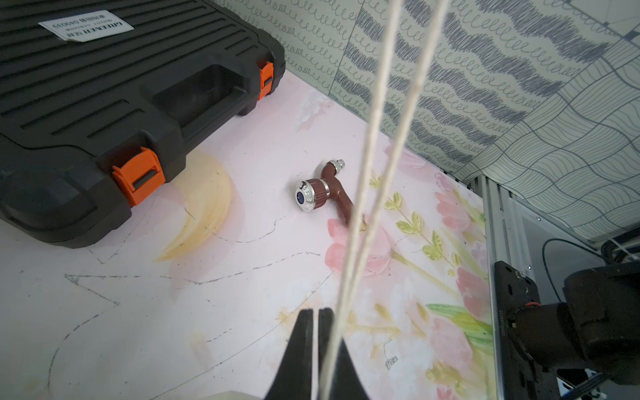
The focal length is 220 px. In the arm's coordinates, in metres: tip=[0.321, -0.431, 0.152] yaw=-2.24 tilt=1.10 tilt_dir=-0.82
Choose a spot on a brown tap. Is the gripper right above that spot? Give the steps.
Brown tap: at (314, 190)
Spot straight below the gripper: (271, 343)
Offset right in the image ~ 0.033 m
Offset up in the image ~ 0.151 m
Image right, in the arm's axes = (cos(yaw), sin(yaw)) = (cos(-2.24), sin(-2.24)) = (-0.620, -0.784)
Image up, in the arm's axes = (-sin(yaw), cos(yaw)) = (0.784, -0.620)
Move = offset right * image right + offset up * image up = 0.033 * (-0.620, -0.784) + 0.151 * (0.784, -0.620) = (0.098, -0.119) m
Goal = tip + move = (0.321, -0.431) + (0.098, -0.119) = (0.419, -0.550) m
Distance to move = sqrt(0.098**2 + (-0.119)**2) = 0.154 m
Lined up (within 0.02 m)? 0.154 >= 0.02, so no
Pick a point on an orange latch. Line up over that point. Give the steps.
Orange latch: at (138, 177)
Spot straight below the gripper: (271, 343)
Offset right in the image ~ -0.139 m
Offset up in the image ~ 0.116 m
Image right, in the arm's axes = (cos(yaw), sin(yaw)) = (cos(-2.24), sin(-2.24)) = (-0.620, -0.784)
Image up, in the arm's axes = (-sin(yaw), cos(yaw)) = (0.784, -0.620)
Move = offset right * image right + offset up * image up = -0.139 * (-0.620, -0.784) + 0.116 * (0.784, -0.620) = (0.177, 0.037) m
Goal = tip + move = (0.321, -0.431) + (0.177, 0.037) = (0.498, -0.394) m
Distance to move = sqrt(0.177**2 + 0.037**2) = 0.181 m
Lined up before moving (within 0.02 m)? 0.181 >= 0.02, so no
